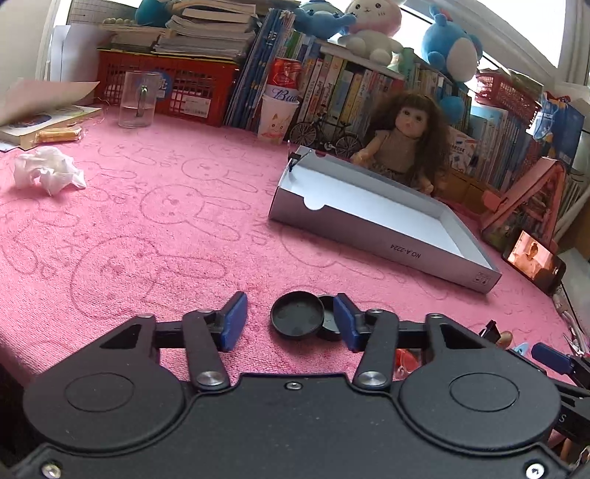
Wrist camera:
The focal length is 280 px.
The z-distance from the camera to the round black plastic lid at (298, 313) is 16.4 cm.
Taking depth into account, the round black plastic lid at (298, 313) and the white tissue at (60, 168) are 25.9 cm apart.
Side to side, the width of the round black plastic lid at (298, 313) is about 3.2 cm.
Between the white tissue and the brown-haired doll, the more distant from the lens is the brown-haired doll.
